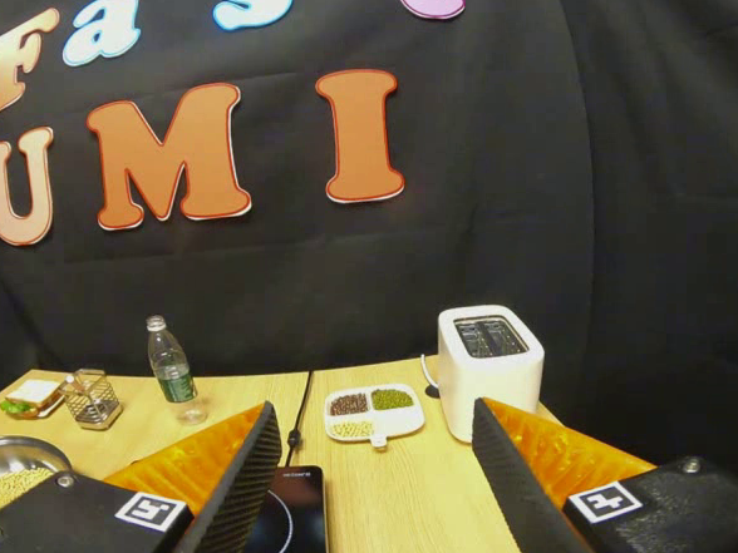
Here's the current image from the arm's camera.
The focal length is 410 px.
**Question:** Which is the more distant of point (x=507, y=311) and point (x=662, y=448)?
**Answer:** point (x=662, y=448)

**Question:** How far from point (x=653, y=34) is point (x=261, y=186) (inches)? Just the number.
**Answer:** 40.7

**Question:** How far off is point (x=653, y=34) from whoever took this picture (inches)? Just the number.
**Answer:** 23.5

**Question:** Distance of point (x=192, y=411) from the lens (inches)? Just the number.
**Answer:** 25.1

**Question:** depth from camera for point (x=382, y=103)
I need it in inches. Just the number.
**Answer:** 31.2

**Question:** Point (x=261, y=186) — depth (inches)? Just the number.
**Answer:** 31.9

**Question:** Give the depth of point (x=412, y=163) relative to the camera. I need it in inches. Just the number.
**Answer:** 33.1

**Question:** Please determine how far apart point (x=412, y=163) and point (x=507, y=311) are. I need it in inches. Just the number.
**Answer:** 17.1

